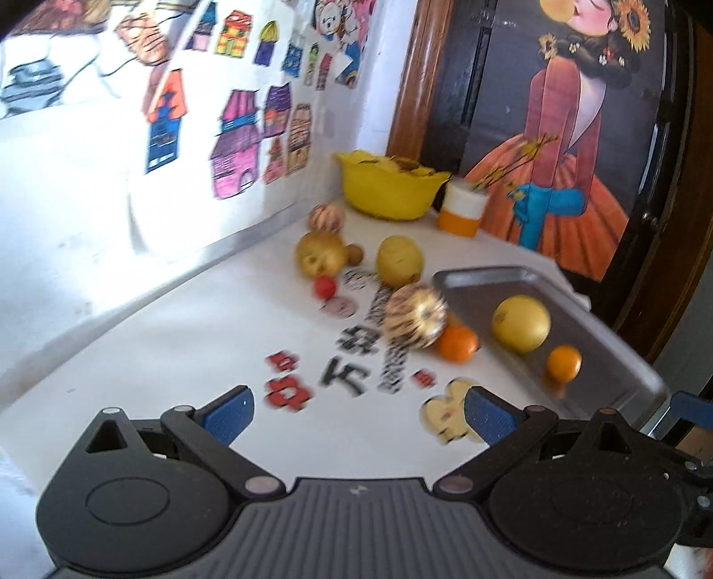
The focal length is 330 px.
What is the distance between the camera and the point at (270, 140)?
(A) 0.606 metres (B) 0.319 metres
(B) 0.319 metres
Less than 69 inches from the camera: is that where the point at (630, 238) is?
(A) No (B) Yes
(B) Yes
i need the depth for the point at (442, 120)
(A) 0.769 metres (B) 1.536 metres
(A) 0.769 metres
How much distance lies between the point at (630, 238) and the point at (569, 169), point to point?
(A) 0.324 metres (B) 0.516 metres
(A) 0.324 metres
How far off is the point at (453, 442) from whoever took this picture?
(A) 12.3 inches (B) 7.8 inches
(B) 7.8 inches
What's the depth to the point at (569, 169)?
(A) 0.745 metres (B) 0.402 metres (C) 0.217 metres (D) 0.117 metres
(A) 0.745 metres
